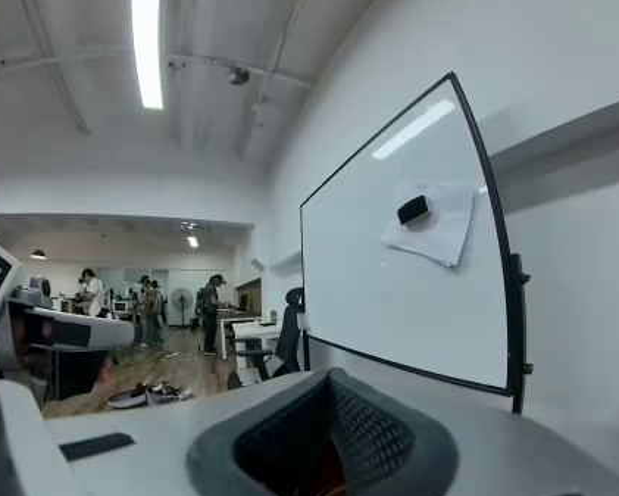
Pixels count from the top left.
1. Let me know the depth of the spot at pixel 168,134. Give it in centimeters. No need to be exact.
Approximately 273 cm
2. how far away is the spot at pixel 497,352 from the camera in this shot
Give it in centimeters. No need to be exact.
Approximately 37 cm
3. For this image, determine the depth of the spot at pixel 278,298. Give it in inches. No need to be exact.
Approximately 106 in
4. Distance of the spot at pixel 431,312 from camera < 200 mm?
No
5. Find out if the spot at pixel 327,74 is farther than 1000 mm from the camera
Yes
